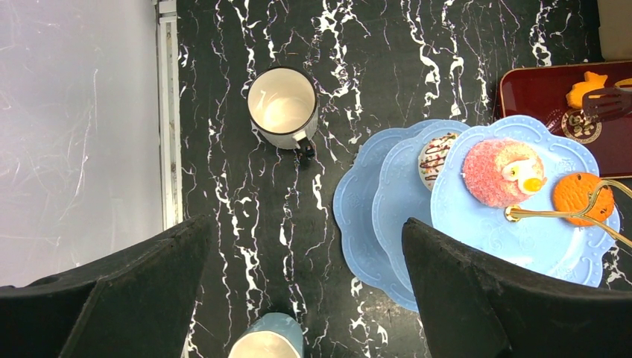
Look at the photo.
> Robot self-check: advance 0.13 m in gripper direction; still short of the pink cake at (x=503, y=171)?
No.
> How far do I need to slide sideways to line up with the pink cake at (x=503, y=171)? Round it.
0.14 m right.
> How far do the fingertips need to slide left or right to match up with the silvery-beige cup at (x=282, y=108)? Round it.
0.04 m left.
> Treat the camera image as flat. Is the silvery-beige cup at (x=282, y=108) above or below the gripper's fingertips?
Above.
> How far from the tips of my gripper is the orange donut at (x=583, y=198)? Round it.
0.25 m.
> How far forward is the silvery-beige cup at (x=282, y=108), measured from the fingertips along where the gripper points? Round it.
0.27 m.
